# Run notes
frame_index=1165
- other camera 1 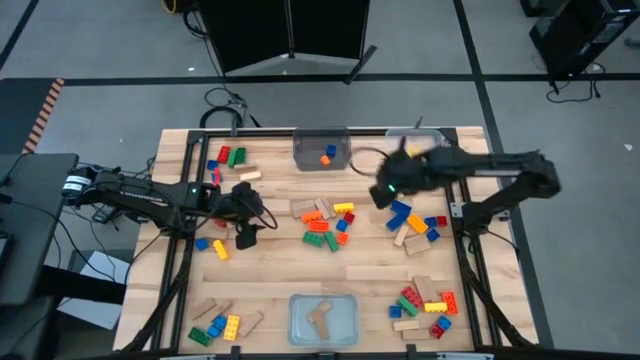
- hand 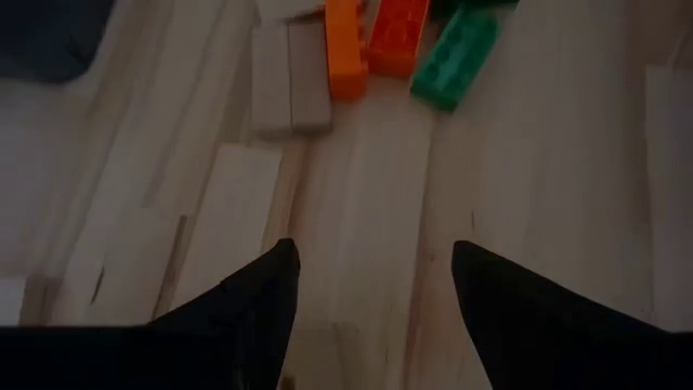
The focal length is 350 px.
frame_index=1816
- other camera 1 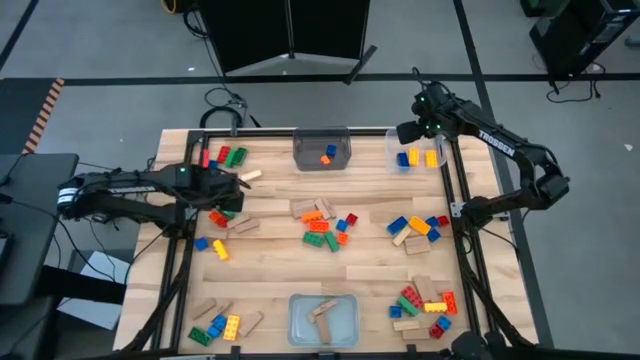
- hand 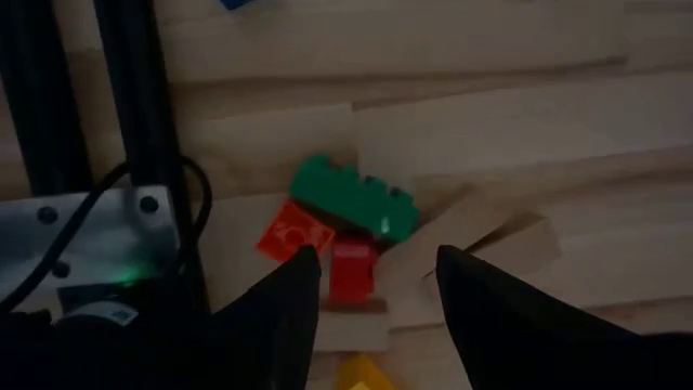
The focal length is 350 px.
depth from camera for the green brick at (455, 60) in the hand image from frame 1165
The range from the camera to the green brick at (455, 60) in the hand image from frame 1165 is 0.222 meters.

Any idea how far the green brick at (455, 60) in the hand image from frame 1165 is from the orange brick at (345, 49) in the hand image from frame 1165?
The straight-line distance between the green brick at (455, 60) in the hand image from frame 1165 and the orange brick at (345, 49) in the hand image from frame 1165 is 0.070 meters.

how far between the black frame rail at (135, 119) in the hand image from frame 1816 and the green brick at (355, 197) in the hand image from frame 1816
Measured in 3D, the distance from the black frame rail at (135, 119) in the hand image from frame 1816 to the green brick at (355, 197) in the hand image from frame 1816 is 0.124 meters.

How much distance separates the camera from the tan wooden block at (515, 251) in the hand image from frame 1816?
The camera sees the tan wooden block at (515, 251) in the hand image from frame 1816 at a depth of 0.199 meters.

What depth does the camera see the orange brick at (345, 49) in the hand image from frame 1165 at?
The z-distance from the camera to the orange brick at (345, 49) in the hand image from frame 1165 is 0.212 meters.

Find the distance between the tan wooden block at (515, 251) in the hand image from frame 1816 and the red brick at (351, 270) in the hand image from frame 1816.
A straight line from the tan wooden block at (515, 251) in the hand image from frame 1816 to the red brick at (351, 270) in the hand image from frame 1816 would be 0.095 meters long.

